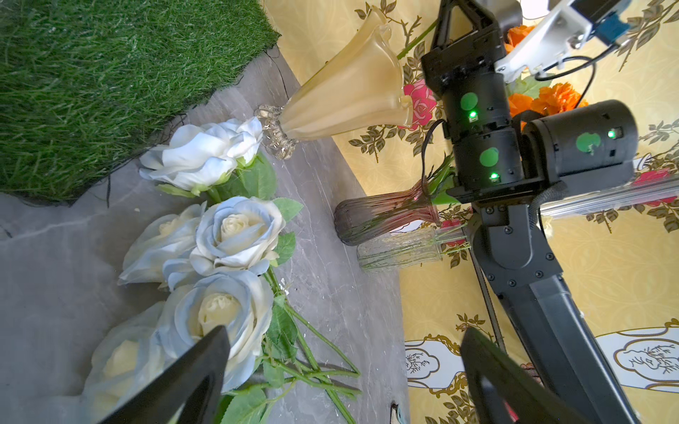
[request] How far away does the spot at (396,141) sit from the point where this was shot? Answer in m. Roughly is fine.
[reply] 0.71m
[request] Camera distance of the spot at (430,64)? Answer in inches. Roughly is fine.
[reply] 9in
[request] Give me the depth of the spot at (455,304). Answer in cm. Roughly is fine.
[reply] 83cm
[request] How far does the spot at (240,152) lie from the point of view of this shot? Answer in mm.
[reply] 243mm
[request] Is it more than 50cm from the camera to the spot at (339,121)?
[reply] no
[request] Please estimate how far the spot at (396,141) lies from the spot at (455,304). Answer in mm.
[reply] 569mm
